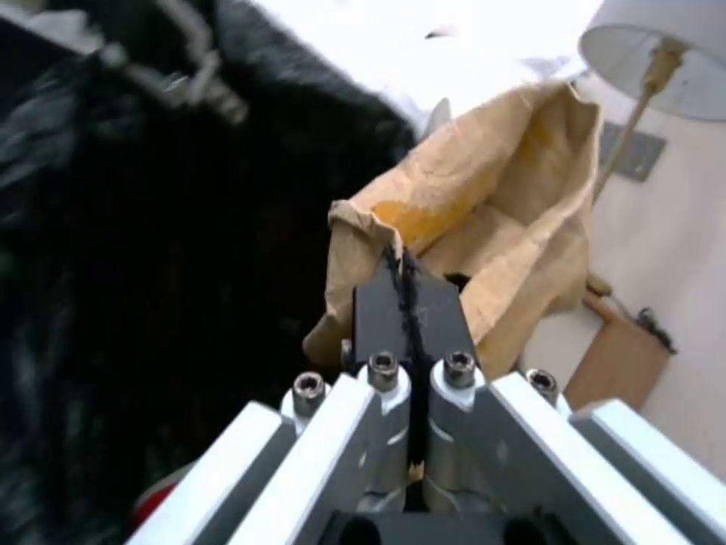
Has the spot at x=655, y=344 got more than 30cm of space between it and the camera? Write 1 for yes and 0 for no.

1

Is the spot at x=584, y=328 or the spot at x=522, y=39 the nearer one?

spot at x=584, y=328

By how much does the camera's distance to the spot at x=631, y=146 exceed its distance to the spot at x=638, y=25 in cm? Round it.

28

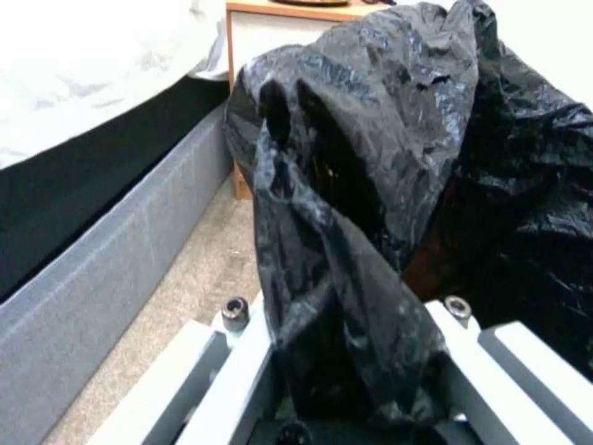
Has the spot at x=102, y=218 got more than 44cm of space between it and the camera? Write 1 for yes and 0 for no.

1

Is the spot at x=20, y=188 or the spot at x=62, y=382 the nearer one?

spot at x=20, y=188

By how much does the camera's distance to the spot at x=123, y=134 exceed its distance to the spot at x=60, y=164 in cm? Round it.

12

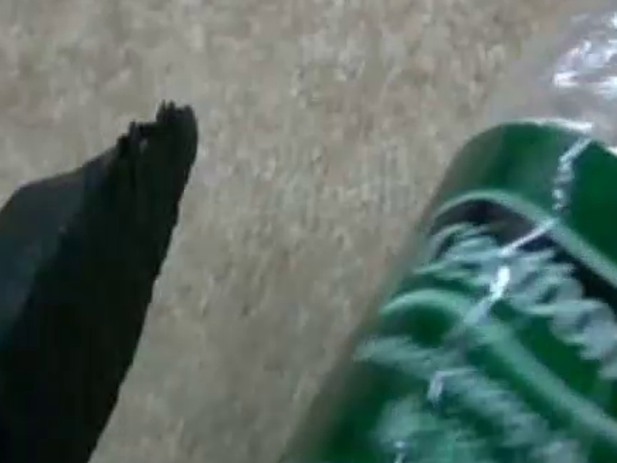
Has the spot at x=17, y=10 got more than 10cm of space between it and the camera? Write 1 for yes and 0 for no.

1

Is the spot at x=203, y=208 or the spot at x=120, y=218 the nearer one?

spot at x=120, y=218

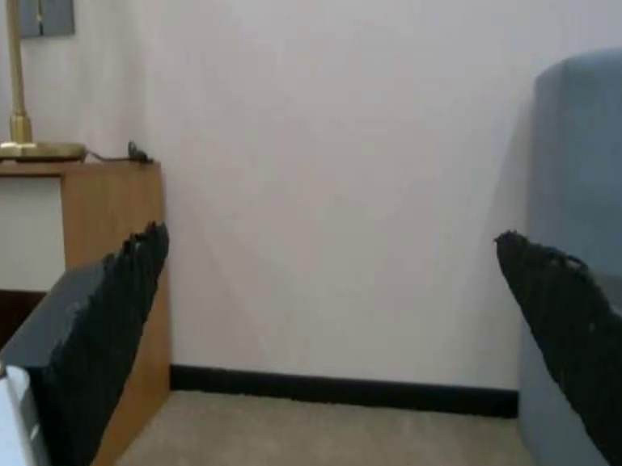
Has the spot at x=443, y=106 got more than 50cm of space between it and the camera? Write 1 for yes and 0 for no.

1

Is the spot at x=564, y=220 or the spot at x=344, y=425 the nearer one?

spot at x=564, y=220

